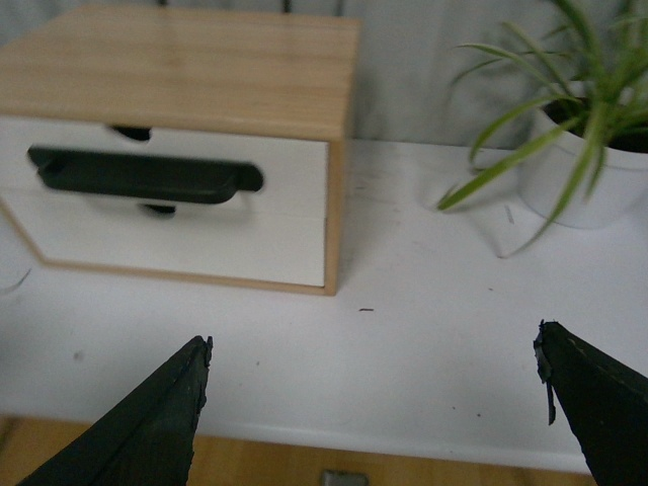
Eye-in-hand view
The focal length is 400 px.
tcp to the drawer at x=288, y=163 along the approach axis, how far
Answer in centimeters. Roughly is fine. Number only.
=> 24
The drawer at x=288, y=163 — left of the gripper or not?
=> Yes
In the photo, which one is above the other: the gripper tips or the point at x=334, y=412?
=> The gripper tips
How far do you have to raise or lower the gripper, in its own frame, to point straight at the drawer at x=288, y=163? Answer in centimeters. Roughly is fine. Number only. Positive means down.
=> 3
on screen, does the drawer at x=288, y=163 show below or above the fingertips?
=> Above
